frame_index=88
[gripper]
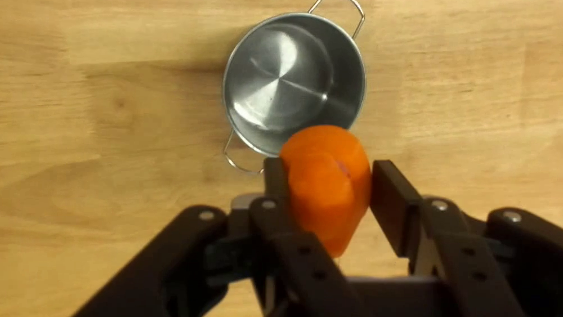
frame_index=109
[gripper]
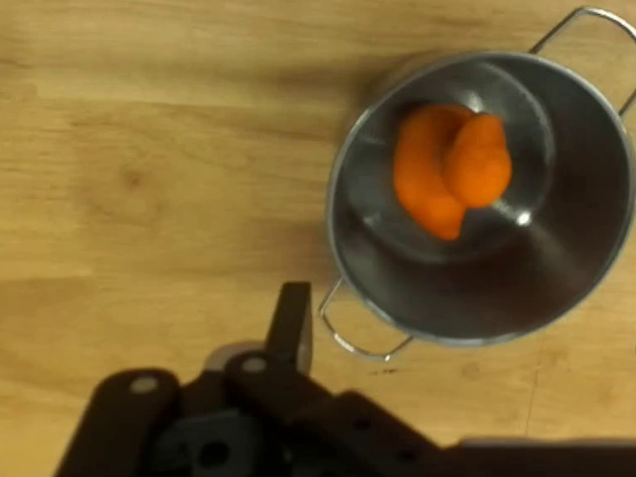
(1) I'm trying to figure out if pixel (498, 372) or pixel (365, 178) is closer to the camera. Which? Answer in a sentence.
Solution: From the camera's viewpoint, the closer of pixel (498, 372) and pixel (365, 178) is pixel (365, 178).
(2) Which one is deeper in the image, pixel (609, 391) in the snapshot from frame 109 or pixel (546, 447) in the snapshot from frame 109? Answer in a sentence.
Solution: In terms of distance to the camera, between pixel (546, 447) in the snapshot from frame 109 and pixel (609, 391) in the snapshot from frame 109 the larger belongs to pixel (609, 391) in the snapshot from frame 109.
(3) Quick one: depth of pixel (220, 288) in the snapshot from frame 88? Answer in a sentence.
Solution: The distance between the lens and pixel (220, 288) in the snapshot from frame 88 is 12.0 centimeters.
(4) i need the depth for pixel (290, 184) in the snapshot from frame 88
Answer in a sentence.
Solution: The camera sees pixel (290, 184) in the snapshot from frame 88 at a depth of 15.2 centimeters.
